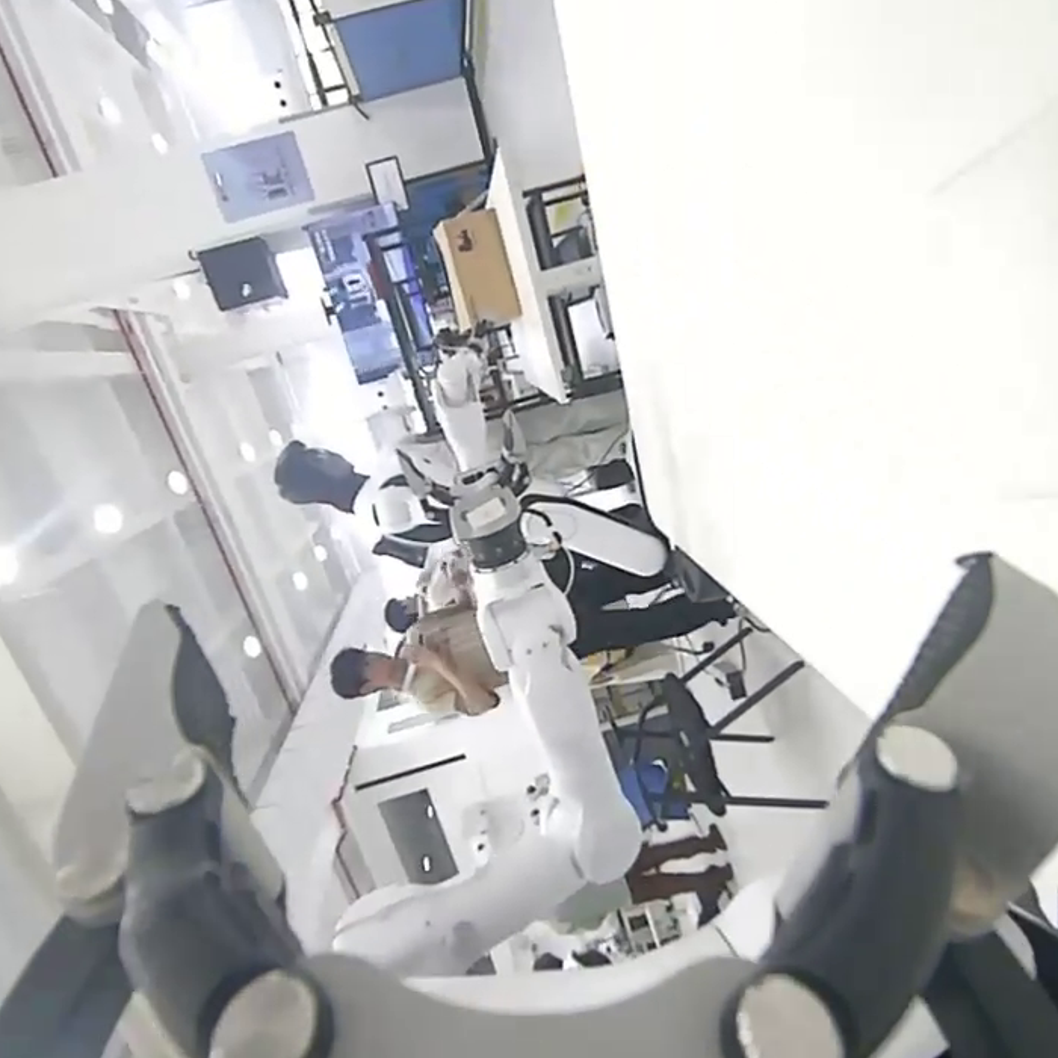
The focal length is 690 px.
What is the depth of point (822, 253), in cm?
33.5
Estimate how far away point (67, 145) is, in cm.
400.7
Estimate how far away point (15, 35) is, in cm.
374.5
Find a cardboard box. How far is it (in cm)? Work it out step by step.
Pixel: (469, 241)
Opposite edges: (461, 214), (493, 321)
Apparent size = √((493 - 461)² + (321 - 214)²) = 112 px
True size ≈ 27.4 cm
Depth = focal length · true size / apparent size = 690 · 27.4 / 112 = 168.8 cm
